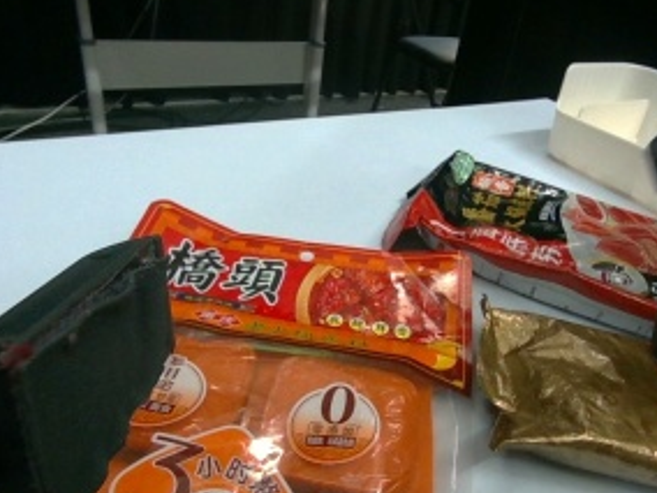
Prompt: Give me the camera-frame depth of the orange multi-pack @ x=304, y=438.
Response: 185 mm

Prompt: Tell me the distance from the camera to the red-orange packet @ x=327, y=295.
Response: 270 mm

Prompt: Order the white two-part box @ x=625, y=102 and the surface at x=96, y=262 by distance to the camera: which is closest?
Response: the surface at x=96, y=262

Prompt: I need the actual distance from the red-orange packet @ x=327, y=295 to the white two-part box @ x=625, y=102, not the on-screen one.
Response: 432 mm

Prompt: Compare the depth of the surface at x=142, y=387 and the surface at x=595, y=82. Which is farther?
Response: the surface at x=595, y=82

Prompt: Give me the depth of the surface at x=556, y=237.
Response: 318 mm

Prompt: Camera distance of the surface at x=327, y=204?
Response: 375 mm

